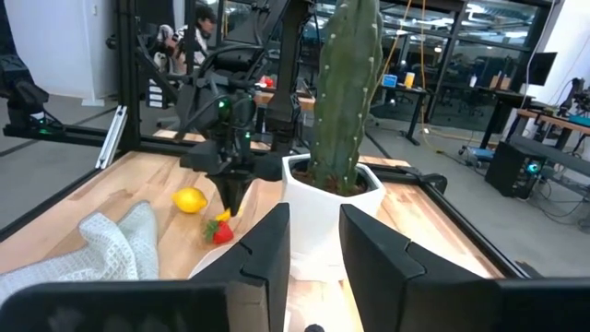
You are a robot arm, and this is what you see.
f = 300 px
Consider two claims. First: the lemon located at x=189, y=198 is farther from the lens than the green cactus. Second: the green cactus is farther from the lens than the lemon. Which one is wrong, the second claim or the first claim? the second claim
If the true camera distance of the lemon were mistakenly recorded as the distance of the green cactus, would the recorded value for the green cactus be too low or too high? too high
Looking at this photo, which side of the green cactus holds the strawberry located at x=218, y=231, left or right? left
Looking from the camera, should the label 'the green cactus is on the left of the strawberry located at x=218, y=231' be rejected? yes
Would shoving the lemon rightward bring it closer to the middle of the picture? yes
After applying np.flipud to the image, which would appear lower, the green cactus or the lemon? the green cactus
